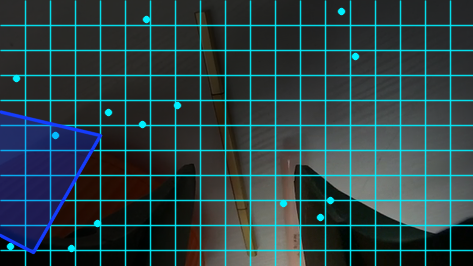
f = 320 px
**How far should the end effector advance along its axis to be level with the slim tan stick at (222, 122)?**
1.2 inches ahead.

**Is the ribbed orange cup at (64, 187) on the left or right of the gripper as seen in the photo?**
Left, that's it.

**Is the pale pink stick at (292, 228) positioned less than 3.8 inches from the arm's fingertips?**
Yes.

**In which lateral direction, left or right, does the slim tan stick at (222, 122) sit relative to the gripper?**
Looks like left.

